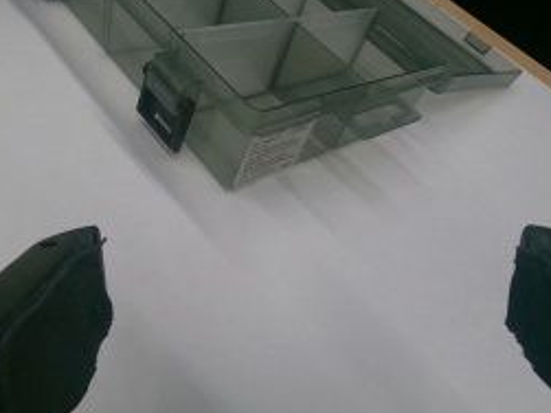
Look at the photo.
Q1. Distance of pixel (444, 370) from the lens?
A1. 0.169 m.

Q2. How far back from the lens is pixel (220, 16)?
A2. I'd say 0.251 m.

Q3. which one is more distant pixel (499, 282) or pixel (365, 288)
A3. Pixel (499, 282) is the more distant one.

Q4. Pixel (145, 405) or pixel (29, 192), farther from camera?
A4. The more distant is pixel (29, 192).

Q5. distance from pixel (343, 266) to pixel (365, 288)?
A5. Approximately 0.012 m.

